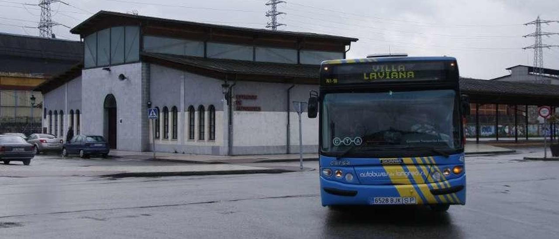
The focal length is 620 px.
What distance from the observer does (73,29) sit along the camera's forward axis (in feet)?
143

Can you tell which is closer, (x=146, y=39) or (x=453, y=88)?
(x=453, y=88)

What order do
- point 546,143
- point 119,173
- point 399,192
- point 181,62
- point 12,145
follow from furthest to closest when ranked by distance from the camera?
point 546,143
point 181,62
point 12,145
point 119,173
point 399,192

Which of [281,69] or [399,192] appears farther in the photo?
[281,69]

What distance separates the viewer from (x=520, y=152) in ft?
133

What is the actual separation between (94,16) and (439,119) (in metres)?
34.6

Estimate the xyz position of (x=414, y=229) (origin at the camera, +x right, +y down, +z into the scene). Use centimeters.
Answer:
(206, 168, 937)

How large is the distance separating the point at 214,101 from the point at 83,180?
15427 mm

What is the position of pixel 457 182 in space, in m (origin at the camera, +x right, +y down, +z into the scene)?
(2.79, 0.99, 9.65)

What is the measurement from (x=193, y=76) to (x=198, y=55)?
4082 millimetres

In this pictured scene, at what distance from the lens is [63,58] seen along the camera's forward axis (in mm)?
76562

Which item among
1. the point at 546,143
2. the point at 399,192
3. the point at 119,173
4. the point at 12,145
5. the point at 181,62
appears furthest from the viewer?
the point at 546,143

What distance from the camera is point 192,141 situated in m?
34.9

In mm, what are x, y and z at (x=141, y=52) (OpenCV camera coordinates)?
(-8348, -4035, 37312)

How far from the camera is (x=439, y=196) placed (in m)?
9.56

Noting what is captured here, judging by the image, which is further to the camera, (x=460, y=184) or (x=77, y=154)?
(x=77, y=154)

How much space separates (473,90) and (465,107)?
3699 centimetres

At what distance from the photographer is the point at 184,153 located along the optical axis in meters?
35.2

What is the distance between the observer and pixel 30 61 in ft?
245

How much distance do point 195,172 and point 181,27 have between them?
1836 centimetres

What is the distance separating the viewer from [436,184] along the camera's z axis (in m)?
9.57

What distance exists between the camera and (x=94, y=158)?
33.2 m

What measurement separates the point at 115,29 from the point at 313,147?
15002 mm
